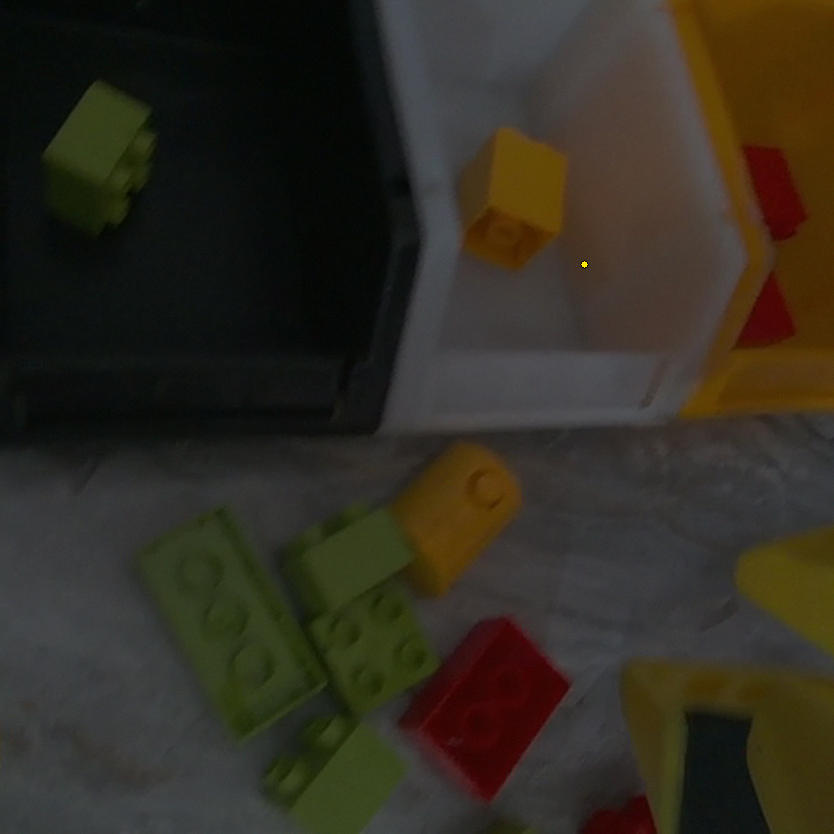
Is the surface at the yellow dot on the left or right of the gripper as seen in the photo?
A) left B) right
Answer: B)
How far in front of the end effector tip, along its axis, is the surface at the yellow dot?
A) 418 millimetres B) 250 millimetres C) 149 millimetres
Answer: B)
